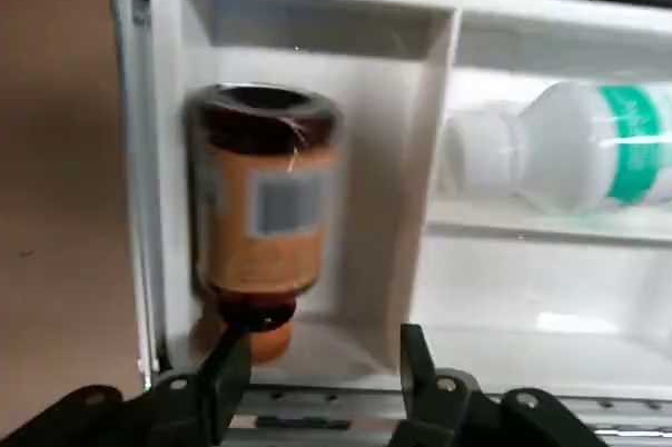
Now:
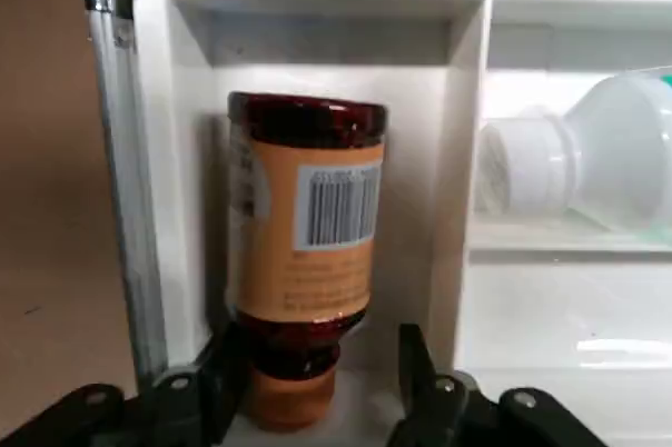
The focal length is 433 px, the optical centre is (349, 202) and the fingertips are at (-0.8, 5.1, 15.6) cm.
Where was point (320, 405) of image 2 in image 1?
[280, 349]
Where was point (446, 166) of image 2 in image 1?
[413, 149]
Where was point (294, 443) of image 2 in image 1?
[259, 378]
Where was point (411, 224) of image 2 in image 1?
[380, 198]
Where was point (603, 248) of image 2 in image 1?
[540, 229]
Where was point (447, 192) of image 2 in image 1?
[412, 174]
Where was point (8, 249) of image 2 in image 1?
[7, 193]
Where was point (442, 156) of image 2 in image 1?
[410, 139]
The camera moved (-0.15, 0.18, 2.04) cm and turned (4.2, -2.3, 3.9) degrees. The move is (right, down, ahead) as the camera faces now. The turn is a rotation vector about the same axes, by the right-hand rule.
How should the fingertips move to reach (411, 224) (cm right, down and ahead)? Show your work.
In image 1: (380, 198)
Lens distortion: small, but there's too little parallax to triangulate reliably
Depth ≈ 15.6 cm
Right of the camera = (x - centre x) * depth / focal length = (411 - 349) * 15.6 / 433 = 2.2 cm
Down from the camera = (y - centre y) * depth / focal length = (224 - 202) * 15.6 / 433 = 0.8 cm
Offset = (right, down, depth) - fingertips = (2.2, 0.8, 15.6) - (-0.8, 5.1, 15.6) = (3.0, -4.3, 0.0) cm
Is that point where the fingertips would close? no
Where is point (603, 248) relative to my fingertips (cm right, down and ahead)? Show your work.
In image 1: (540, 229)
Lens distortion: small
With the camera's turn undone = (540, 229) rotated by (-4.2, 2.3, -3.9) degrees = (565, 248)
Parallax in x = 565 - 603 = -38 px
Pixels from centre = 565 - 349 = 216 px
Depth = (focal length * move right - pixels from centre * move ahead) / parallax = (433 * (-0.15) - 216 * 2.04) / (-38) = (-64.95 - 440.64) / (-38) = -505.59 / (-38) = 13.3 cm
Right of the camera = (x - centre x) * depth / focal length = (603 - 349) * 13.3 / 433 = 7.8 cm
Down from the camera = (y - centre y) * depth / focal length = (248 - 202) * 13.3 / 433 = 1.4 cm
Offset = (right, down, depth) - fingertips = (7.8, 1.4, 13.3) - (-0.8, 5.1, 15.6) = (8.6, -3.7, -2.3) cm
Is that point where the fingertips would close? no
